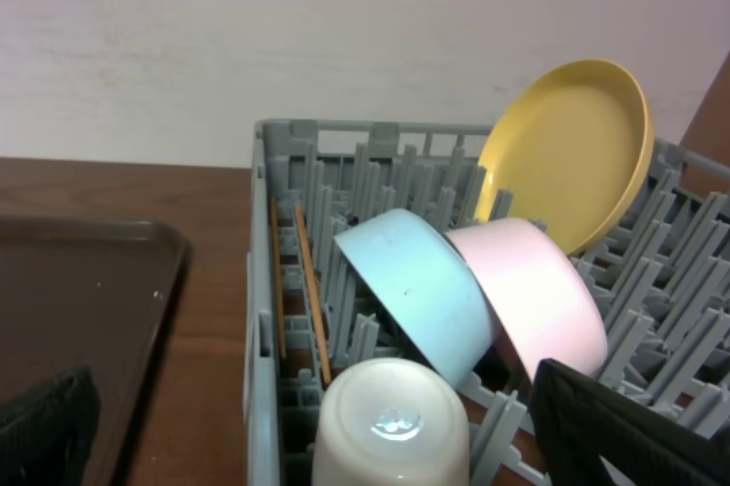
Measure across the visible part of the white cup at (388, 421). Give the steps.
Physical span: about 5.6 cm
Endpoints: (319, 421), (467, 421)
Apparent span = 467 - 319 = 148 px
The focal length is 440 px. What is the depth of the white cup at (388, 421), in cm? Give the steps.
Depth = focal length * physical span / apparent span = 440 * 5.6 / 148 = 16.6 cm
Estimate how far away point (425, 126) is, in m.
0.49
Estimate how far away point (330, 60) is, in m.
0.53
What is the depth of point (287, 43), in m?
0.52
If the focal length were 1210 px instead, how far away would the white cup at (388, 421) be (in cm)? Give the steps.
Depth = focal length * physical span / apparent span = 1210 * 5.6 / 148 = 45.8 cm
